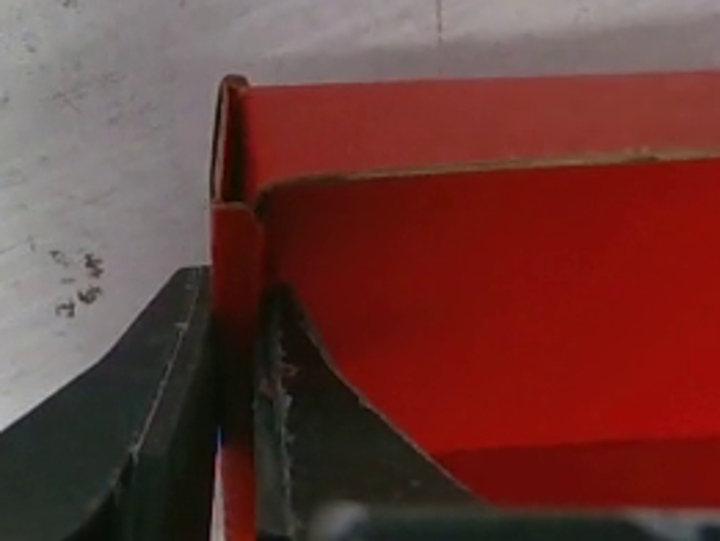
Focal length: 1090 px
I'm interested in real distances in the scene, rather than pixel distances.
Q: Point <183, 40> from point <622, 23>, distance? No need to be exact.
A: approximately 72 millimeters
Q: How far would I have to move to get from point <299, 495> to point <426, 398> in a straight line? No need to be exact.
A: approximately 110 millimeters
Q: Does point <177, 89> or point <59, 500> sit farther from the camera?
A: point <177, 89>
Q: Depth to point <426, 398>, please. No need to be exact.
A: approximately 187 millimeters
Q: How far from the camera would you say point <533, 478> is? No need to be exact.
A: approximately 195 millimeters
Q: Say the depth of point <183, 40>. No need to be exact.
A: approximately 159 millimeters
Q: How far off is point <533, 478> from point <59, 500>? No need to be exact.
A: approximately 132 millimeters
Q: Distance of point <622, 23> from the lens? No need to be exact.
A: approximately 179 millimeters
